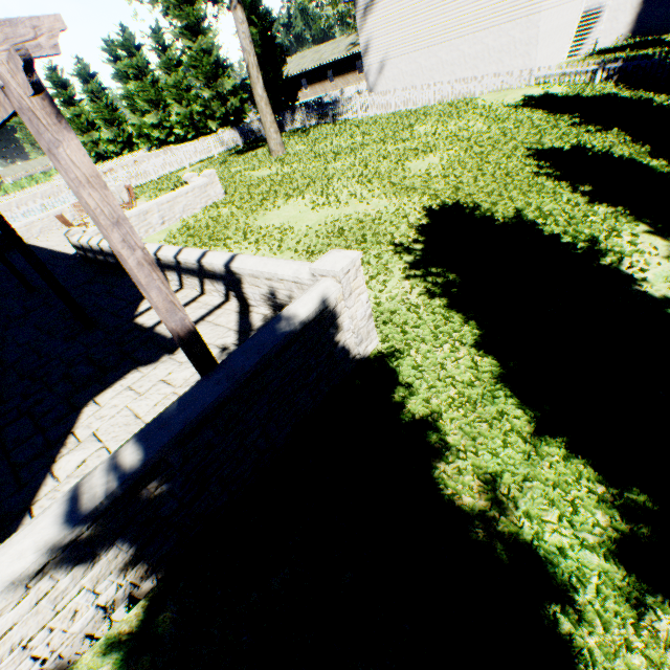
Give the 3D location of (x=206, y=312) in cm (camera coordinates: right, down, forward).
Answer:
(-219, -38, 571)

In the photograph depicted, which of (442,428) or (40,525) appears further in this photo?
(442,428)

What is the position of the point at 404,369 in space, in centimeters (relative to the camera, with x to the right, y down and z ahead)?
(93, 46, 449)

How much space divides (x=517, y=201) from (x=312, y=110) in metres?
22.5

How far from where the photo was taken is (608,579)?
2625 mm

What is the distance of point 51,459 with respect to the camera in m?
3.82

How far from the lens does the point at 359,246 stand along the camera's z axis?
24.3ft

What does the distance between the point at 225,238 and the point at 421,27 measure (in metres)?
19.3

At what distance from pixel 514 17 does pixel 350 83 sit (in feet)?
116

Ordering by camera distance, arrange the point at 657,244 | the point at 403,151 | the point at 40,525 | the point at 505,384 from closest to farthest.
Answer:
1. the point at 40,525
2. the point at 505,384
3. the point at 657,244
4. the point at 403,151

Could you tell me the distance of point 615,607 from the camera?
97.7 inches

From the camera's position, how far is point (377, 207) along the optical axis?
29.4ft

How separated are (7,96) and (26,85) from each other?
0.22 meters

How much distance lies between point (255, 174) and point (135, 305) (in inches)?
444

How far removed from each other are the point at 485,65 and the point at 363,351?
2182 centimetres

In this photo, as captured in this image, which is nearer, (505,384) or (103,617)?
(103,617)

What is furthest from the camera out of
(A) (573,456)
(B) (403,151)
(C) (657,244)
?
(B) (403,151)

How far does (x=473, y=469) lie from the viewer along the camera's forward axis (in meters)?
3.36

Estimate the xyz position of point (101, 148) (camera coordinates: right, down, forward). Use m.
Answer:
(-35.93, -28.69, 51.44)

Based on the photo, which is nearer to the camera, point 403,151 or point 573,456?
point 573,456

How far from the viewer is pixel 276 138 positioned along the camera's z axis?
17.5 meters

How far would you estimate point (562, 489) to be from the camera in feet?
10.3

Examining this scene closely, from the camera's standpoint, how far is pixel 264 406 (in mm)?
3250
